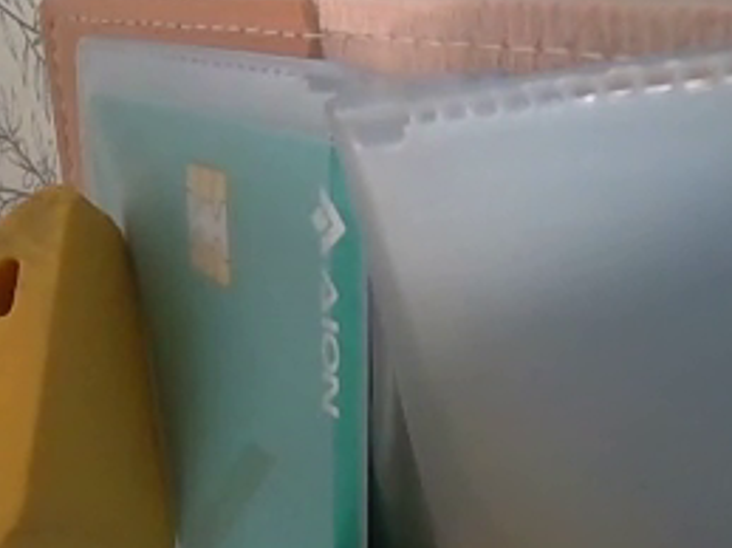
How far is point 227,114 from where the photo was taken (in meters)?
0.104

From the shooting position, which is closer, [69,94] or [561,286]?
[561,286]

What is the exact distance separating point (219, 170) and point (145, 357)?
2.5cm

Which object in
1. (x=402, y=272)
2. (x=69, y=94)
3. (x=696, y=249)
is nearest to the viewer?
(x=696, y=249)

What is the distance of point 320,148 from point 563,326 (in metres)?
0.029

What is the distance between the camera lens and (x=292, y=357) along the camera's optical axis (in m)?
0.101

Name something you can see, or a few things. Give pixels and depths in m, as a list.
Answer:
- card holder [210,24]: 0.107 m
- teal credit card [252,368]: 0.106 m

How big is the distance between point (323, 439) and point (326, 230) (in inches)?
0.75

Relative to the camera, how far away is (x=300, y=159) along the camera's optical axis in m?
0.096

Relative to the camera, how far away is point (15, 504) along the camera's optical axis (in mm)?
93

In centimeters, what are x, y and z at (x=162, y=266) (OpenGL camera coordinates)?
(-2.1, 0.1, -11.7)

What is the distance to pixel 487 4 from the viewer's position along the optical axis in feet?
0.255

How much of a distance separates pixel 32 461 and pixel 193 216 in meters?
0.029

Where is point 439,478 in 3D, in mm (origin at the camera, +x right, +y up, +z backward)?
(6, -16, -89)

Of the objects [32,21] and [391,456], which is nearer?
[391,456]

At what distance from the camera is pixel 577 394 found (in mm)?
75

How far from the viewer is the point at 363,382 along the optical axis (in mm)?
95

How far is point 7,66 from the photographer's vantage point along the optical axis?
6.19 inches
